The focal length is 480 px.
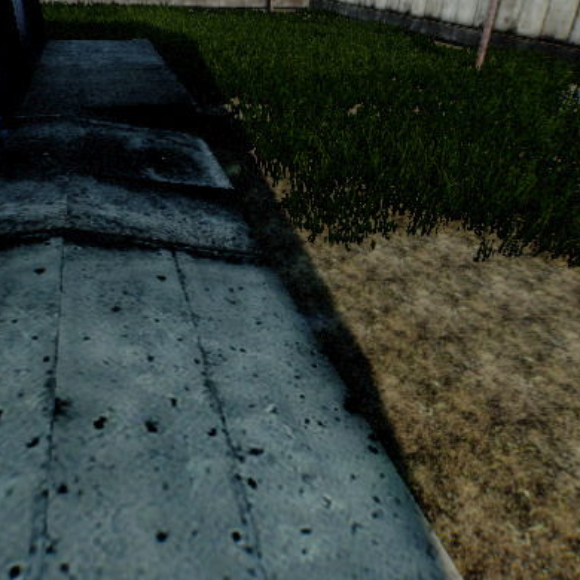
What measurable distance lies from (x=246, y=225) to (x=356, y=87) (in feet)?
22.3

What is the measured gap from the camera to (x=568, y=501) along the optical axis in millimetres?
3442

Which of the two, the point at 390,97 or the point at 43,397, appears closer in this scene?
the point at 43,397

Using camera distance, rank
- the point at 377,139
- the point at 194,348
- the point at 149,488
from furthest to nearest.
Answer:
the point at 377,139 → the point at 194,348 → the point at 149,488

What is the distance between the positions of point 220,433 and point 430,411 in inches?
68.4

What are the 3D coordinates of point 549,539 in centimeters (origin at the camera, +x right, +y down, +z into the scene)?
(160, 152, 323)

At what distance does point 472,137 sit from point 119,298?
797cm

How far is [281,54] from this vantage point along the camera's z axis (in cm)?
1560

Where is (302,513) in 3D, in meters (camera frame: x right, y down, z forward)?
(0.07, 1.28, 2.95)

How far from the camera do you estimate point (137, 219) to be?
17.3 feet

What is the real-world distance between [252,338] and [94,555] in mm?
2109

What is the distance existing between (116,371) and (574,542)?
10.2 ft

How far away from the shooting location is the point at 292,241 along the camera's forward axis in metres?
5.97

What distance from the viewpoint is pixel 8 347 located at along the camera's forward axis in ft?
10.7

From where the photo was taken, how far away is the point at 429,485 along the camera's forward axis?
346cm

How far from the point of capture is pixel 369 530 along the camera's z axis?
120 inches

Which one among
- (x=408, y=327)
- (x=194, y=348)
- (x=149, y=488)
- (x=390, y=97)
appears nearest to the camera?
(x=149, y=488)

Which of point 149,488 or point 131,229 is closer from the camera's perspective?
point 149,488

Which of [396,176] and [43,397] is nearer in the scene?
[43,397]

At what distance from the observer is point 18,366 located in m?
3.13

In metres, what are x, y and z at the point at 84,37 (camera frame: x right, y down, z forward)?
(-7.73, -9.46, 16.53)

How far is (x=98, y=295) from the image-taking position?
3921mm

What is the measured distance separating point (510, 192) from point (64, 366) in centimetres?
608
